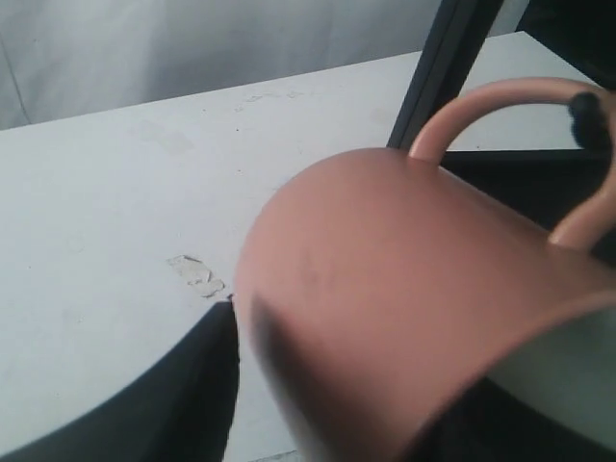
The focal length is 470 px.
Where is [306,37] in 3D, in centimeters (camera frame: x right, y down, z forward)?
(0.0, -23.8, 65.5)

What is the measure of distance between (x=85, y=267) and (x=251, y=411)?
176mm

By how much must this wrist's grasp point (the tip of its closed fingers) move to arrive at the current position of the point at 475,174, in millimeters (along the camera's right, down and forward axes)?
(90, -51, 139)

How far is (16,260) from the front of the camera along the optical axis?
0.38 metres

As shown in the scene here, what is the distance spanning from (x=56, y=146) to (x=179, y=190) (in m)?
0.13

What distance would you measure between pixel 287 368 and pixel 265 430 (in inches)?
9.38

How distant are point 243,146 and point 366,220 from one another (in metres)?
0.41

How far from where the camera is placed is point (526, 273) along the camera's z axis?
9.1 centimetres

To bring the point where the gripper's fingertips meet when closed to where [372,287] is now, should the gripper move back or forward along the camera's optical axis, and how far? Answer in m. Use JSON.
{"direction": "back", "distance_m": 0.020}

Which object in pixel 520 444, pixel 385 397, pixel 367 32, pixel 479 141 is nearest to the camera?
pixel 520 444

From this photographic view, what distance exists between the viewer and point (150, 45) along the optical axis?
1.798 feet

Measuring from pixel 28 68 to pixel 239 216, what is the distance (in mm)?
279

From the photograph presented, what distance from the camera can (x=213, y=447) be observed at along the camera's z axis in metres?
0.09

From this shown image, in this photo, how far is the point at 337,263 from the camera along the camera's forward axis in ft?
0.35

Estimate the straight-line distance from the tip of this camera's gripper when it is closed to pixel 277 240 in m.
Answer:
0.03

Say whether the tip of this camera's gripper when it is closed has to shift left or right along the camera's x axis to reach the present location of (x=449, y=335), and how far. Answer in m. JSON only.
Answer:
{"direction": "right", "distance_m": 0.024}

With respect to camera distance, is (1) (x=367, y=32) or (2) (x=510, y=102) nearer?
(2) (x=510, y=102)

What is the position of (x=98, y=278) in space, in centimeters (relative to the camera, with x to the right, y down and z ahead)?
(-16.4, 5.4, 37.6)

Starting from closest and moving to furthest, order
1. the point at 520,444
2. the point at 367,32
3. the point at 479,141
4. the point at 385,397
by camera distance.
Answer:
the point at 520,444 < the point at 385,397 < the point at 479,141 < the point at 367,32

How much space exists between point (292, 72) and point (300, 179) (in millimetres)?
578

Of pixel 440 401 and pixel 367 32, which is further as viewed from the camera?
pixel 367 32

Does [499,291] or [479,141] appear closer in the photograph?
[499,291]

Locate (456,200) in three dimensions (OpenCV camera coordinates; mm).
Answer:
(36, -2, 112)

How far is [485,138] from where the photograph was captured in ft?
1.89

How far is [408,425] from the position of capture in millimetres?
84

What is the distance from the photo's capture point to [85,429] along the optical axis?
66 mm

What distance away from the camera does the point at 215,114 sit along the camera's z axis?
536 millimetres
